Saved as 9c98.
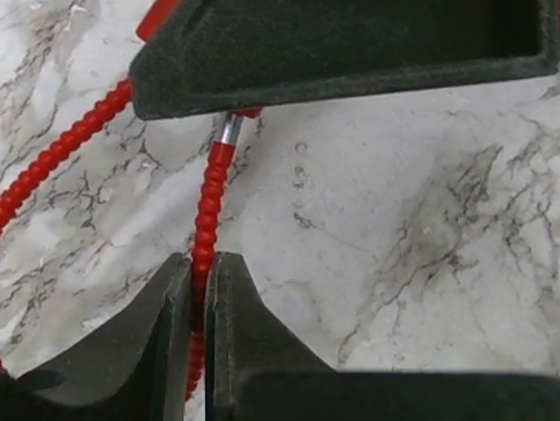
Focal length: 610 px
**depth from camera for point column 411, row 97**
~0.306 m

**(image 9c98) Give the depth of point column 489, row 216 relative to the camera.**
~0.294 m

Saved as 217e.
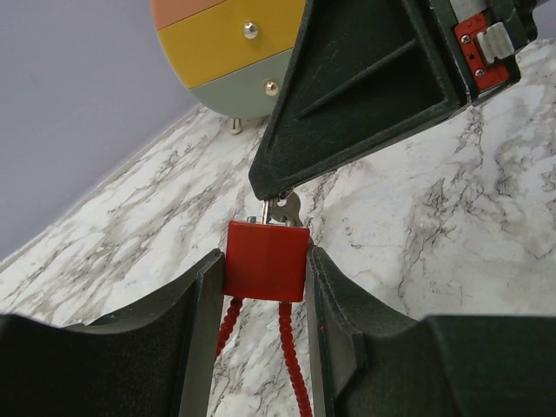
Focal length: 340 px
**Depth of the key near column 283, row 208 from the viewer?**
~0.155 m

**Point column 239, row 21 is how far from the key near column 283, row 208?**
~0.364 m

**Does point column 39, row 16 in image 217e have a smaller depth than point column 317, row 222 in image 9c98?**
no

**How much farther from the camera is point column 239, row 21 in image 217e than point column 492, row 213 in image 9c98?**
0.130 m

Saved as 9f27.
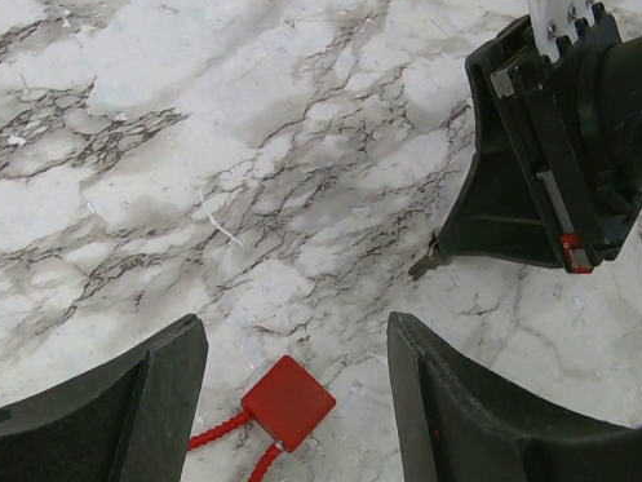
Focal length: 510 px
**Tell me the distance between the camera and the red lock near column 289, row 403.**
~0.225 m

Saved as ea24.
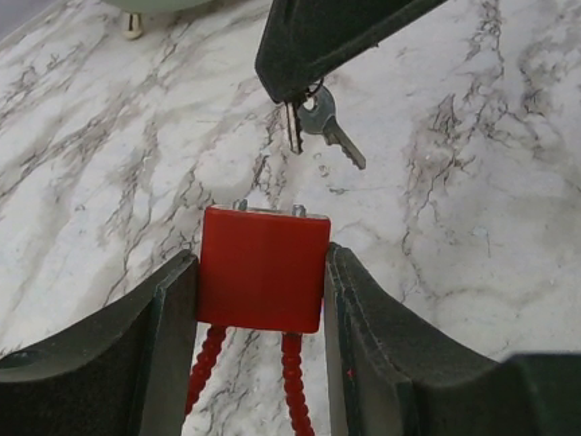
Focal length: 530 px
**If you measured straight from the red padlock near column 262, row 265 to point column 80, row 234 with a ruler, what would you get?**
~0.243 m

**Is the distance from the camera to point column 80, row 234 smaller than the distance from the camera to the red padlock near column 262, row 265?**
no

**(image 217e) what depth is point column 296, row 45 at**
~0.123 m

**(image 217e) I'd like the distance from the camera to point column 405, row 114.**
~0.113 m

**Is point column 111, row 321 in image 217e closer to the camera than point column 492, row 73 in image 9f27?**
yes

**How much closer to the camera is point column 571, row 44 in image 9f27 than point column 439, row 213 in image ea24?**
0.100 m

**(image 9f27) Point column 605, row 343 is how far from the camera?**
~0.291 m

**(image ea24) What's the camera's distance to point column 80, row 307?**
~0.301 m

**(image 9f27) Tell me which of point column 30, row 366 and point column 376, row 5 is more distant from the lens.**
point column 376, row 5

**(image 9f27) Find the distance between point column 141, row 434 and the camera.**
~0.092 m

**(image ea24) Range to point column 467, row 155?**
~0.312 m

